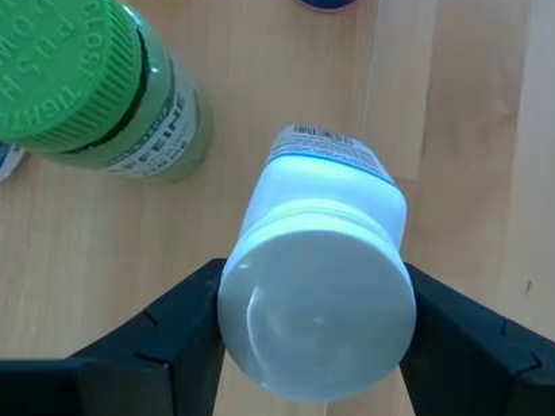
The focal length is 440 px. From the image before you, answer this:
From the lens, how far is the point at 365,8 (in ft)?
0.635

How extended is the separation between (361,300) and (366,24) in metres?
0.148

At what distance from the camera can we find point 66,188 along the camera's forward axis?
0.194 meters

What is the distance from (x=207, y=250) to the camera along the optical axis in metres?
0.193

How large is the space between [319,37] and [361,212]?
0.400 ft

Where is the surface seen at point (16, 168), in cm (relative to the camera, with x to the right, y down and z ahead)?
(-11.7, -1.8, 19.4)

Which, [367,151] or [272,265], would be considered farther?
[367,151]

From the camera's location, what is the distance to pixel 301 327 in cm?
8.7

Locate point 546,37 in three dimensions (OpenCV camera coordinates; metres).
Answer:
(0.143, -0.091, 0.233)

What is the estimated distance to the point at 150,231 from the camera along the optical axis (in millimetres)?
193

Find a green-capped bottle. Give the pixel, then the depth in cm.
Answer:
(39, 69), 9.8 cm

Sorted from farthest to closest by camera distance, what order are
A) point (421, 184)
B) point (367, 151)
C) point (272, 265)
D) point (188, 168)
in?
point (421, 184)
point (188, 168)
point (367, 151)
point (272, 265)

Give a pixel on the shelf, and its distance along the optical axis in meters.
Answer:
(513, 134), 0.231 meters

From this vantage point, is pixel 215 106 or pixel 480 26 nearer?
pixel 215 106

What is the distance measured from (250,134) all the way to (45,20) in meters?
0.104

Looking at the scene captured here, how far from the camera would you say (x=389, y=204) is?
0.351ft

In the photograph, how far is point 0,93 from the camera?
9.7 cm

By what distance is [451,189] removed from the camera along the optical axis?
23.2 cm

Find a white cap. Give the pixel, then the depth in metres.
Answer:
[318,291], 0.085 metres

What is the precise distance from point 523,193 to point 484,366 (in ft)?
0.640
